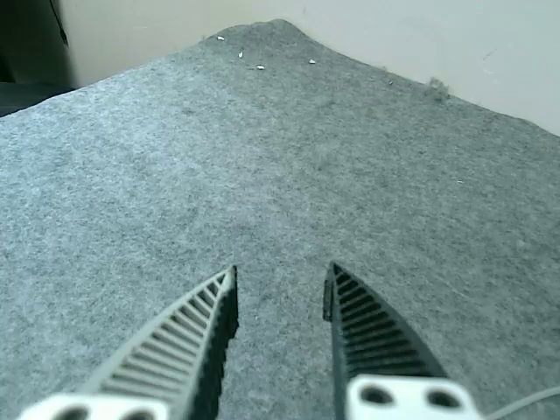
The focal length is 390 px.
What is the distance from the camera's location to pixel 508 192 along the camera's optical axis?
30.4 cm

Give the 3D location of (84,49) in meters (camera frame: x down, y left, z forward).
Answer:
(-0.322, 0.380, 0.780)

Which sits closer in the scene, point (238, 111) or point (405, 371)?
point (405, 371)

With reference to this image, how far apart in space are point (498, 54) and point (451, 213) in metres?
0.196

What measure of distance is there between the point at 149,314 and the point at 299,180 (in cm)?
14.4

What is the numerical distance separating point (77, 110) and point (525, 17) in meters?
0.408

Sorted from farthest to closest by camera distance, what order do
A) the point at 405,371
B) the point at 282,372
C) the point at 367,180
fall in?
the point at 367,180 → the point at 282,372 → the point at 405,371

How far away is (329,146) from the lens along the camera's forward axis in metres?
0.330

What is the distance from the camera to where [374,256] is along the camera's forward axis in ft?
0.860

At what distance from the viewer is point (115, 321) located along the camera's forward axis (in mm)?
227

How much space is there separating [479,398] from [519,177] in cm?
18.6

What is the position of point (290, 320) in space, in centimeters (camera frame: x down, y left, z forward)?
(6.3, -0.8, 23.1)

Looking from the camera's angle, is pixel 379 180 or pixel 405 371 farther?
pixel 379 180

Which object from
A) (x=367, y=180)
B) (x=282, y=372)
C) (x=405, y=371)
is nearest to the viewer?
(x=405, y=371)

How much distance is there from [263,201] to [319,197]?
4.2 cm

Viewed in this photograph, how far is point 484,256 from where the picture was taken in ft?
0.872

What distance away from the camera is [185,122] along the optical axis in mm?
343

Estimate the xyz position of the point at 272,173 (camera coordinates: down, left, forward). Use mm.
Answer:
(-31, 4, 307)

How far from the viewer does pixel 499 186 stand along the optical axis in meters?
0.308

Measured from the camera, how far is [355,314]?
0.106 metres

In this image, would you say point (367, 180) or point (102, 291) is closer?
point (102, 291)

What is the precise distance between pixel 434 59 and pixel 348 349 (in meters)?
0.390

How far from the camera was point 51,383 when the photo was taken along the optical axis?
20.4cm
